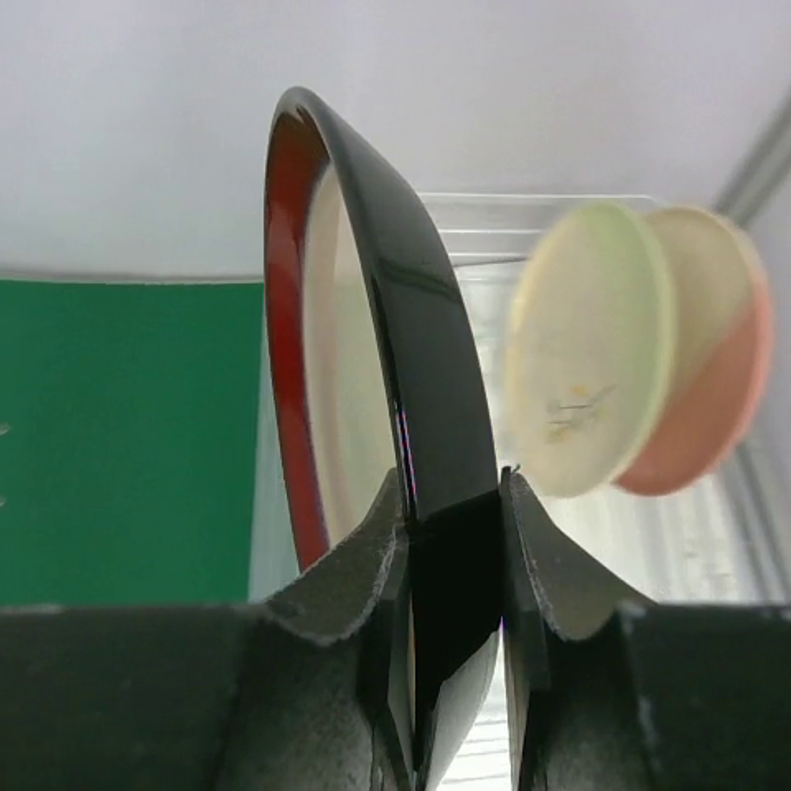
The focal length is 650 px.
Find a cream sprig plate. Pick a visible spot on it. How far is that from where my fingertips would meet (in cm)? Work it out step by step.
Where the fingertips would meet: at (463, 487), depth ≈ 14.9 cm
Cream sprig plate: at (582, 346), depth ≈ 46.5 cm
Forward = object depth - fingertip depth = 46.5 - 14.9 = 31.6 cm
Right of the fingertips ≈ 8.2 cm
Down from the fingertips ≈ -5.7 cm
Distance = √(forward² + right² + down²) = √(31.6² + 8.2² + (-5.7)²) = 33.1 cm
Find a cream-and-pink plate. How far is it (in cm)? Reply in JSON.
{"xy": [722, 365], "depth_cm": 40.5}
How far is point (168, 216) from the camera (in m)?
0.48
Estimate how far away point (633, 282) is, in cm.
41.5
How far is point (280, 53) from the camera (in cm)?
37.2
